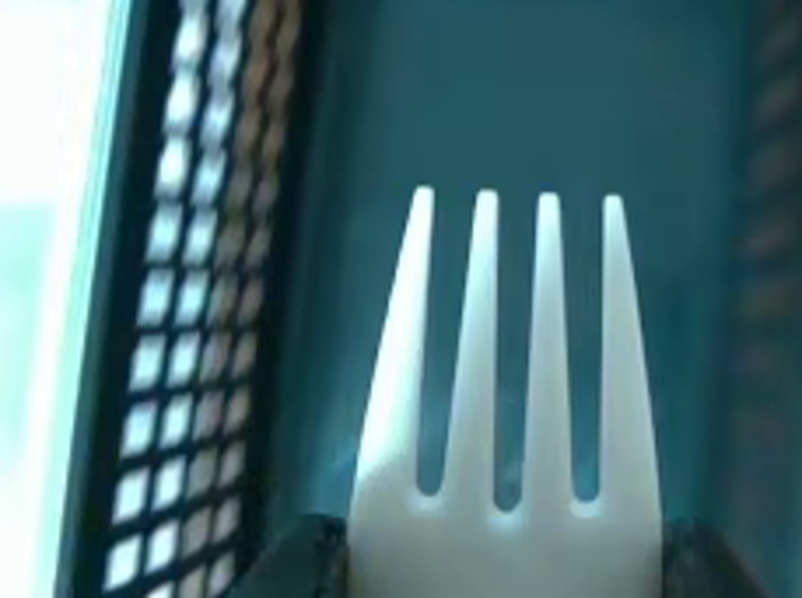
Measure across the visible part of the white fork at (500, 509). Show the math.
Real size ≈ 2.4 cm
Endpoints: (352, 505), (660, 514)
Size in the image = sqrt((660 - 352)^2 + (514 - 505)^2) = 308 px
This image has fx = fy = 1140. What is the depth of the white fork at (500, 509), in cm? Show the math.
Distance from the camera = focal length * real size / size in the image = 1140 * 2.4 / 308 = 8.9 cm
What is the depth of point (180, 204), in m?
0.210
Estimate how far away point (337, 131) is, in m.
0.273
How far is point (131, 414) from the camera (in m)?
0.201
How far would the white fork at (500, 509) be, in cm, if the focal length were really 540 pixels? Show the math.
Distance from the camera = focal length * real size / size in the image = 540 * 2.4 / 308 = 4.2 cm
